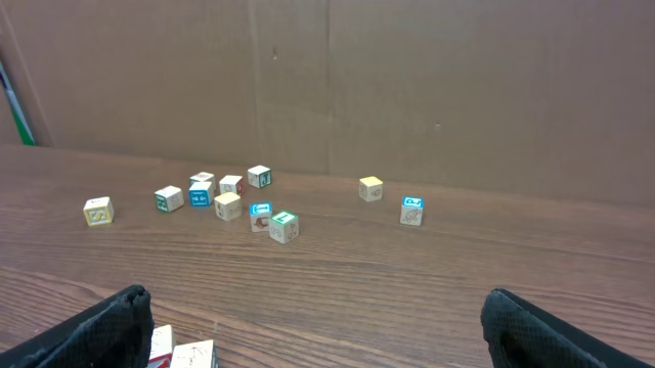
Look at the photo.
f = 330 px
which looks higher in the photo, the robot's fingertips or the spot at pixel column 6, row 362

the robot's fingertips

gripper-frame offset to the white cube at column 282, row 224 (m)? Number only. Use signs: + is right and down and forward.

[-0.057, 0.159, 0.301]

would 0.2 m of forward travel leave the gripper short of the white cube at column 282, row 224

yes

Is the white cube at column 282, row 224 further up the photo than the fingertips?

yes

